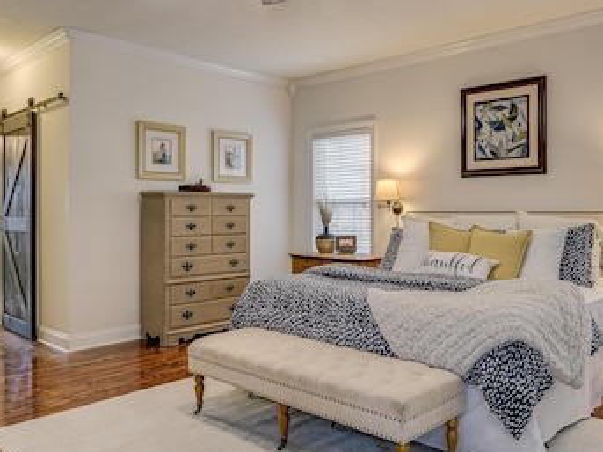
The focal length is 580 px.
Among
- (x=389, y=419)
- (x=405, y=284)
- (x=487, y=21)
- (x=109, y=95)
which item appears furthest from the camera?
(x=109, y=95)

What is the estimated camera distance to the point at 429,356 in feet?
9.06

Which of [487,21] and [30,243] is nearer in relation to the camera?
[487,21]

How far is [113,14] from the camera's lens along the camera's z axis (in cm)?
460

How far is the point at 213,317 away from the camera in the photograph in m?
5.62

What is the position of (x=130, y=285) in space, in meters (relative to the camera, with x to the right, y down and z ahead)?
(-1.54, 0.54, 5.56)

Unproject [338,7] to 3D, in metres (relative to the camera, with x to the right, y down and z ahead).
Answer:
(0.29, -1.63, 4.26)

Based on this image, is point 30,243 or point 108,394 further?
point 30,243

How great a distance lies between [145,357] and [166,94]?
2.47 m

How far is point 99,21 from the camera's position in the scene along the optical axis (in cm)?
479

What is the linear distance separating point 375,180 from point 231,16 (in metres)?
2.20

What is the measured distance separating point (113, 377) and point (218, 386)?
87 cm

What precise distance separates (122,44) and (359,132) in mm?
2402

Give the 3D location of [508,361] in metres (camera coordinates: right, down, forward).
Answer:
(0.96, 0.62, 2.57)

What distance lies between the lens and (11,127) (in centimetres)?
611

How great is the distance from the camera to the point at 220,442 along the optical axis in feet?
10.2

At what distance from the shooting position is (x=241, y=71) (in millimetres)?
6270

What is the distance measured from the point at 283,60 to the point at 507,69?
2246 millimetres

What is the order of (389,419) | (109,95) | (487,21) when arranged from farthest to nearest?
(109,95)
(487,21)
(389,419)

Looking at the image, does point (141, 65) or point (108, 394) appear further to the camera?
point (141, 65)

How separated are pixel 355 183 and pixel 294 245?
3.81 feet

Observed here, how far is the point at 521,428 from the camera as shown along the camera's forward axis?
2532mm

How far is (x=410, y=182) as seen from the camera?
557 cm
